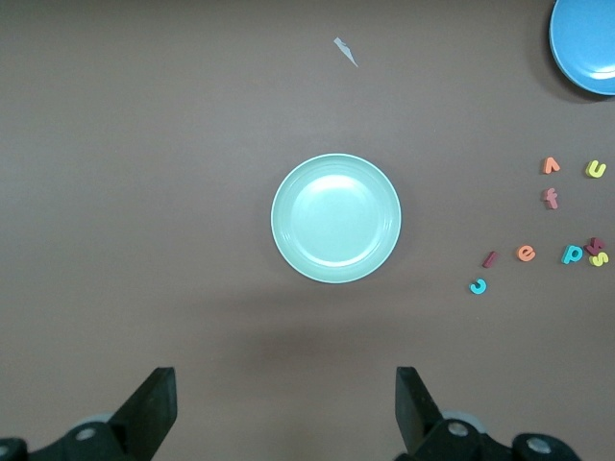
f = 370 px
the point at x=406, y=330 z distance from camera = 608 mm
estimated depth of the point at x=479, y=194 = 589 mm
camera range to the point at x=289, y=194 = 575 mm
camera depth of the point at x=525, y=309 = 606 mm
